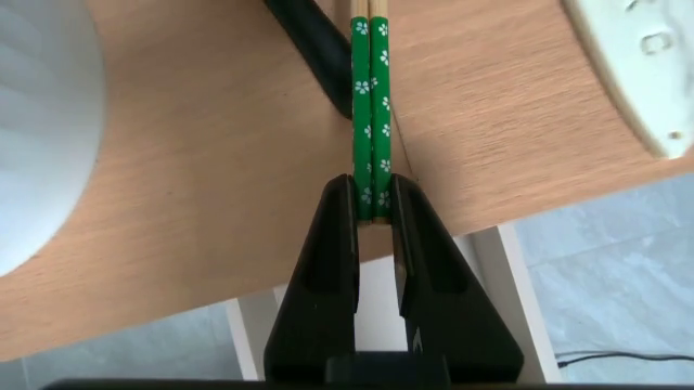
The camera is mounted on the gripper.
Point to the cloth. I don't see the cloth anywhere in the frame.
Camera distance of the green chopsticks at (370, 98)? Tell me briefly. Maybe 134 mm.
Estimate how far from the lens the spot at (116, 129) is. Tell me briefly. Maybe 171 mm.
what's the real distance the black utensil at (309, 49) to the spot at (196, 99)
Answer in a sentence. It's about 60 mm.
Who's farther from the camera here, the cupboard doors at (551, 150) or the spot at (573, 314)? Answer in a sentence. No cupboard doors in view, so I can't say.
